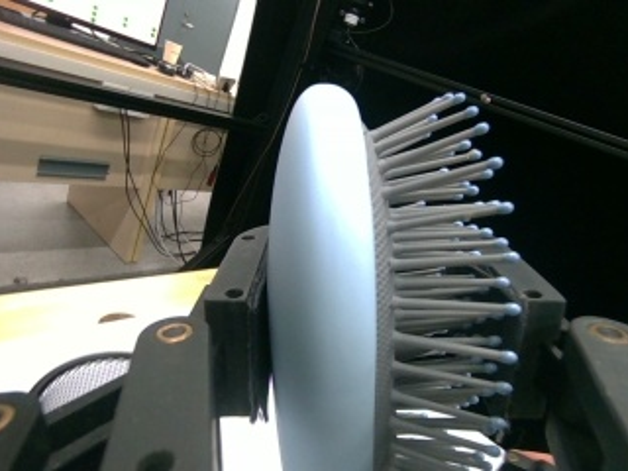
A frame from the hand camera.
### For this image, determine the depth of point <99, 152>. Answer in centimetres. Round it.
138 cm.

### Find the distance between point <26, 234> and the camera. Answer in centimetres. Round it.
159 cm.

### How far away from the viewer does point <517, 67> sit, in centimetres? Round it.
109 cm.

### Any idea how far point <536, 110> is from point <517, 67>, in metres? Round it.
0.14 m.

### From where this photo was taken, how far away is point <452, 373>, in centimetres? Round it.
8 cm.

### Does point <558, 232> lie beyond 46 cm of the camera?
Yes.

